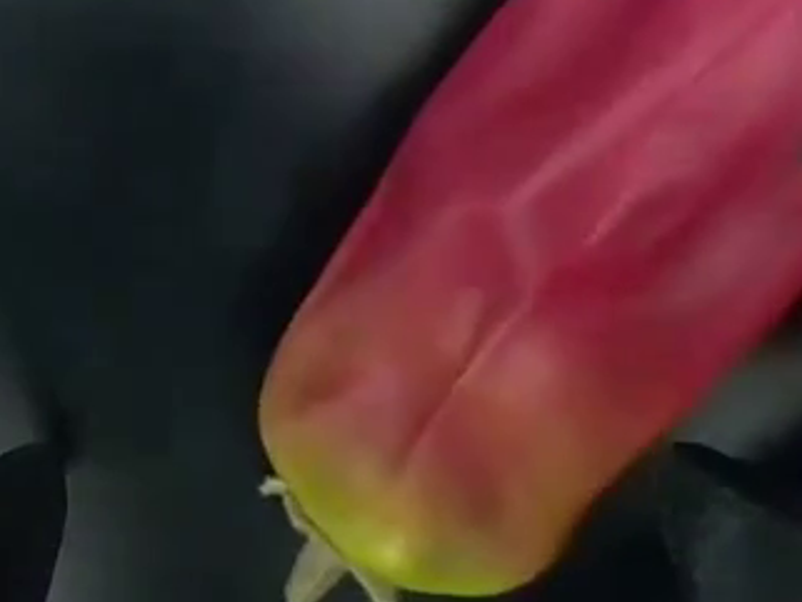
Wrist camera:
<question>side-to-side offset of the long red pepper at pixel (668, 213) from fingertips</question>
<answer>right: 2.7 centimeters</answer>
